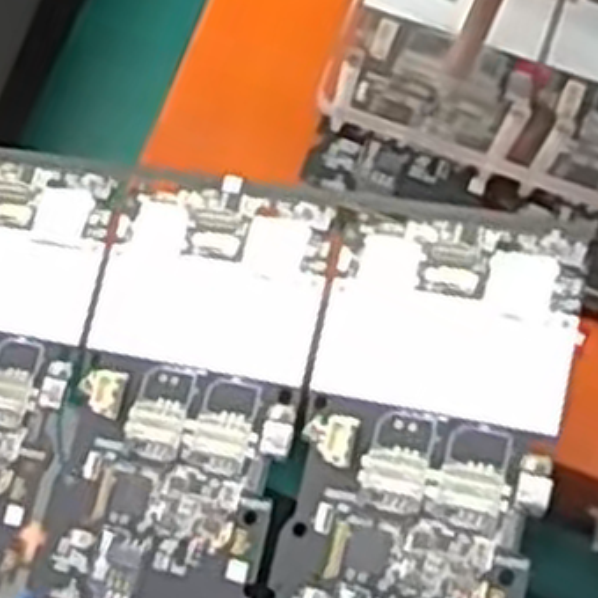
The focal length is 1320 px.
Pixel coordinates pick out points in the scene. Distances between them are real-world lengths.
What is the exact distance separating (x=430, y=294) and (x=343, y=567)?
0.08 metres

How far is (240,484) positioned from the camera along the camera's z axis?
37.2 centimetres

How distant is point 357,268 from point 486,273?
3.6 centimetres

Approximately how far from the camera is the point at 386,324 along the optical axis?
375 millimetres

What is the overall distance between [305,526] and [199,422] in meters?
0.04

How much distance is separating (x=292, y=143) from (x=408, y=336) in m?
0.15

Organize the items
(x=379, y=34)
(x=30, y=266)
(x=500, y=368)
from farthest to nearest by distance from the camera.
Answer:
(x=379, y=34)
(x=30, y=266)
(x=500, y=368)

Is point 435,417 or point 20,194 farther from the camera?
point 20,194

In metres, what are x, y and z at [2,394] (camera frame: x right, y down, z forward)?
(-0.090, 0.029, 0.397)

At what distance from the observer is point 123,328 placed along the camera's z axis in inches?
15.45

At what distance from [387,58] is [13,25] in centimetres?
14.4

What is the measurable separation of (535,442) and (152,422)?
107 mm

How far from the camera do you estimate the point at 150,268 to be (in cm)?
39.6

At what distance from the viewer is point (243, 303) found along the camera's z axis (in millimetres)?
385

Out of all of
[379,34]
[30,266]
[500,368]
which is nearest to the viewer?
[500,368]

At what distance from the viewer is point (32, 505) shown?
386 mm

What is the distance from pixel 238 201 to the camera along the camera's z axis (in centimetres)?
39.5

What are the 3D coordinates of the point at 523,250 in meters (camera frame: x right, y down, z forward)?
(0.061, -0.013, 0.372)

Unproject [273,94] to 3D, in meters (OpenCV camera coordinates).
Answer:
(-0.010, -0.079, 0.508)

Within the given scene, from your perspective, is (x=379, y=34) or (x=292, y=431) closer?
(x=292, y=431)

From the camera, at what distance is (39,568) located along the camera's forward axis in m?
0.38

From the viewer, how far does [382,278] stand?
37.8 centimetres

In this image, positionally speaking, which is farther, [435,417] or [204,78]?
[204,78]
